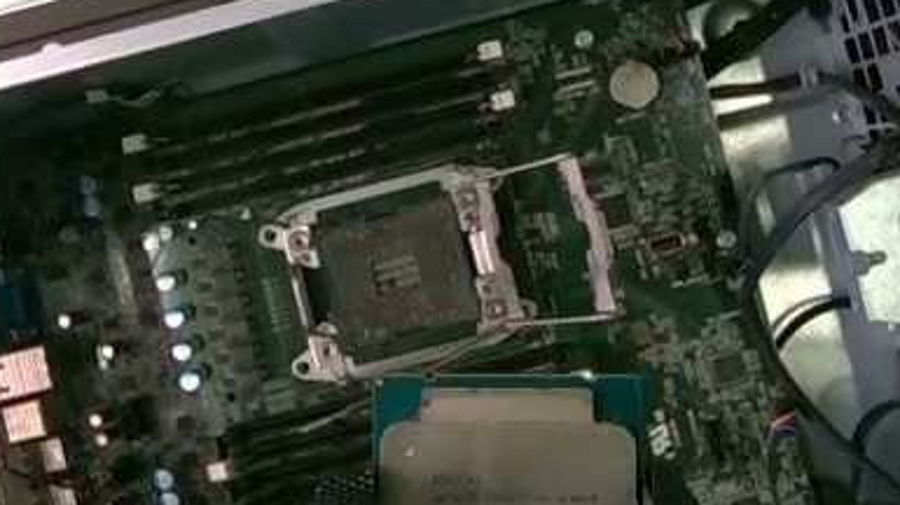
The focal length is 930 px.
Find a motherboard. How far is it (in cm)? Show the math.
Pixel: (487, 197)
Endpoints: (27, 404), (730, 272)
Size in the image = √((730 − 27)² + (404 − 272)²) = 715 px
Physical size ≈ 28.4 cm
Depth = focal length × physical size ÷ size in the image = 930 × 28.4 ÷ 715 = 36.9 cm
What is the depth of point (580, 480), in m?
0.153
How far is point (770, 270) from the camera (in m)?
0.392
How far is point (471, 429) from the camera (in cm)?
15.5
